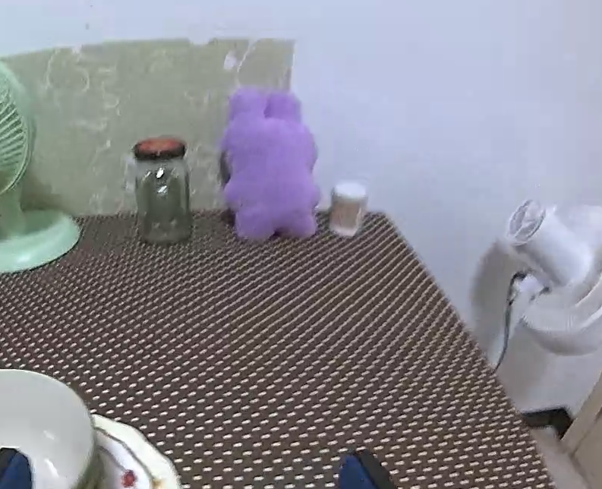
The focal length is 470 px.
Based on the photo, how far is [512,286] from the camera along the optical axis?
31.00 inches

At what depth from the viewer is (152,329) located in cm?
47.6

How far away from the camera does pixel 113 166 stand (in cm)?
69.4

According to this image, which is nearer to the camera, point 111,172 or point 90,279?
point 90,279

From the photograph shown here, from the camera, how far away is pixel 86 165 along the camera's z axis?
682mm

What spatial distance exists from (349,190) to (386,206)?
159mm

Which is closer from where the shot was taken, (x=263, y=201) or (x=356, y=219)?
(x=263, y=201)

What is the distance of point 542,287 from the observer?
772 mm

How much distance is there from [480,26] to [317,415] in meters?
0.685

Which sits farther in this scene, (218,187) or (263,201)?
(218,187)

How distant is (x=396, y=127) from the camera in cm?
76.7

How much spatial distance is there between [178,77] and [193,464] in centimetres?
54.4

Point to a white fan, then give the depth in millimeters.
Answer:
(560, 282), 743 millimeters

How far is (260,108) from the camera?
676 mm

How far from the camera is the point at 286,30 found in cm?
65.8

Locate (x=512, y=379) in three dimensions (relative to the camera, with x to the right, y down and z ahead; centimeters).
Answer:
(61.4, 33.8, 118.7)

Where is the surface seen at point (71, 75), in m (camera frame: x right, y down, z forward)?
(-0.322, -0.268, 0.611)

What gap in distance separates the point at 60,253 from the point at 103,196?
0.150 metres
